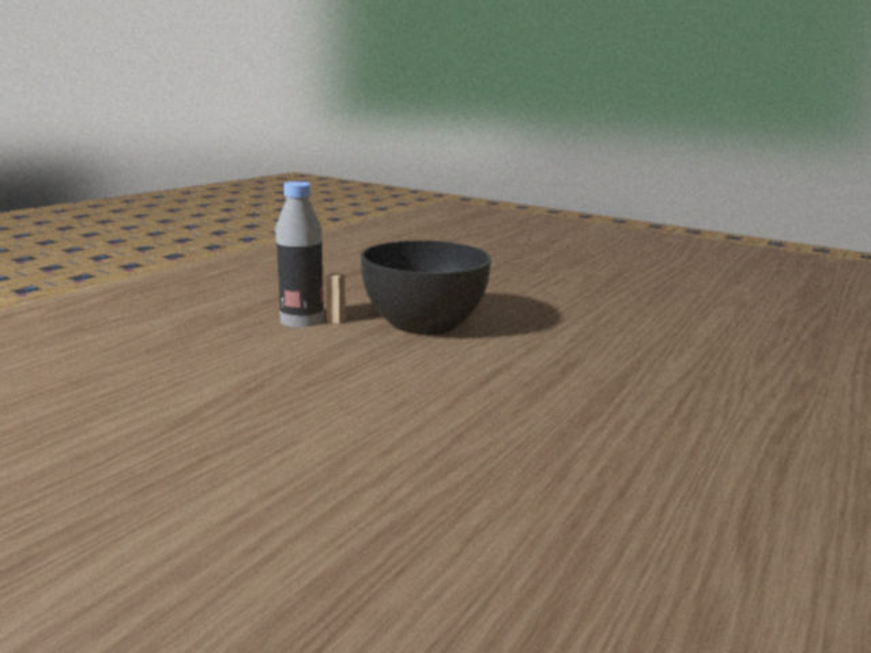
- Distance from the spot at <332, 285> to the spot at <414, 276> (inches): 5.0 inches
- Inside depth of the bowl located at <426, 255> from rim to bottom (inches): 3.3 inches
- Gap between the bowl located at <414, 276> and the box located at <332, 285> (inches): 0.9 inches
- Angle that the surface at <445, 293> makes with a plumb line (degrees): 8 deg
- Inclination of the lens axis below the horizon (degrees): 20 deg
